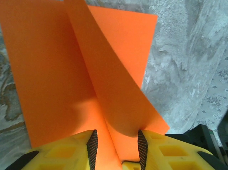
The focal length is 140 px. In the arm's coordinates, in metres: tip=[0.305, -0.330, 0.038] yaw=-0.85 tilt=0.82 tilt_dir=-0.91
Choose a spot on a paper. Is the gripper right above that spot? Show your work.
Paper: pixel (53, 70)
Spot straight below the gripper: (95, 120)
Gap right in the image: about -0.022 m
Gap up in the image: about 0.049 m
Image right, in the arm's axes = (cos(yaw), sin(yaw)) = (cos(-0.85), sin(-0.85)) = (0.660, -0.751)
Image up, in the arm's axes = (-sin(yaw), cos(yaw)) = (0.751, 0.660)
Move = gap right * image right + gap up * image up = -0.022 * (0.660, -0.751) + 0.049 * (0.751, 0.660) = (0.022, 0.049) m
Goal = tip + move = (0.305, -0.330) + (0.022, 0.049) = (0.327, -0.281) m
Distance to move = sqrt(0.022^2 + 0.049^2) = 0.054 m
Lined up (within 0.02 m)? 0.054 >= 0.02, so no
